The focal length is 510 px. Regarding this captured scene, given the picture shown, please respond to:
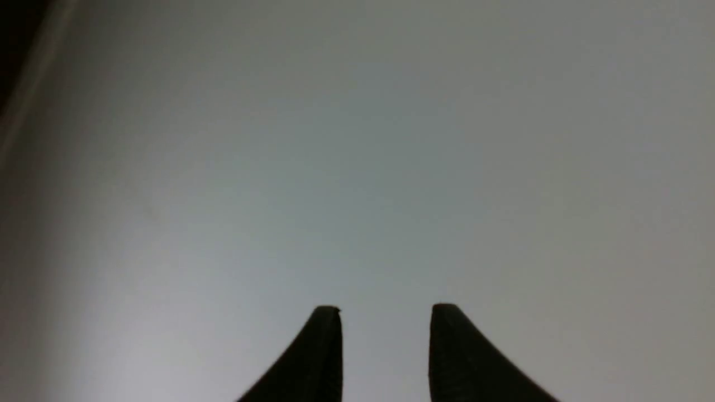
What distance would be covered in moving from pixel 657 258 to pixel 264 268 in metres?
0.273

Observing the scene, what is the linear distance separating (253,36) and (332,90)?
0.244 ft

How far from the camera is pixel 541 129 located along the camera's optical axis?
0.343m

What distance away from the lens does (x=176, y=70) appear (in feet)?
1.293

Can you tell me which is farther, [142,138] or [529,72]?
[142,138]

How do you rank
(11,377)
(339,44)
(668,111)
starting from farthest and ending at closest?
(11,377) → (339,44) → (668,111)

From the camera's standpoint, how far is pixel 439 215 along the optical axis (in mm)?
358

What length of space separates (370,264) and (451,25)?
178 millimetres

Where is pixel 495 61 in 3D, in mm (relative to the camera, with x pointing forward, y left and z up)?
(348, -87, 102)

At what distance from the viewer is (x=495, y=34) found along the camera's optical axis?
1.141 feet

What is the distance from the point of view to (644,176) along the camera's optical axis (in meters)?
0.332

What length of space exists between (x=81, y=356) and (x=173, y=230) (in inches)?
5.41

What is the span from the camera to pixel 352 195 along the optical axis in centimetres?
37.1

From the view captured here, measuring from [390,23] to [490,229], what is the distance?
0.533ft

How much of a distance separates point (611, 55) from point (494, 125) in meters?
0.086

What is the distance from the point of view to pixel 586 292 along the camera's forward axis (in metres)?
0.341

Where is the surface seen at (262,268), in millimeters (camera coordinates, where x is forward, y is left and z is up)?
(387, 81, -45)

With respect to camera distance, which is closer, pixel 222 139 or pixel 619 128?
pixel 619 128

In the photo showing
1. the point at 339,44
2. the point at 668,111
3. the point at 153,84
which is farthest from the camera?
the point at 153,84

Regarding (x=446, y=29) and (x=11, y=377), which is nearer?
(x=446, y=29)

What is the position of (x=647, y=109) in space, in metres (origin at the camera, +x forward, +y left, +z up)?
(0.330, -0.181, 0.065)

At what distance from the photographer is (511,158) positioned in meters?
0.347

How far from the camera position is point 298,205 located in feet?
1.244
